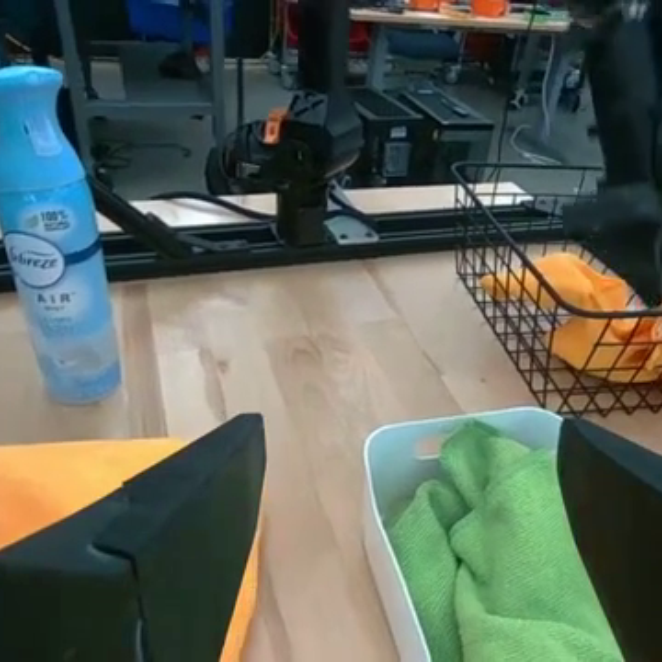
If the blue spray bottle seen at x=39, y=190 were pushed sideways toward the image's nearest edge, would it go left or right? Left.
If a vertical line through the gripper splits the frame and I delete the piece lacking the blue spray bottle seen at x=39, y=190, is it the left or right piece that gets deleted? Right.
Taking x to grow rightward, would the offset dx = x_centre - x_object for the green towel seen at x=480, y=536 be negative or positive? Negative.
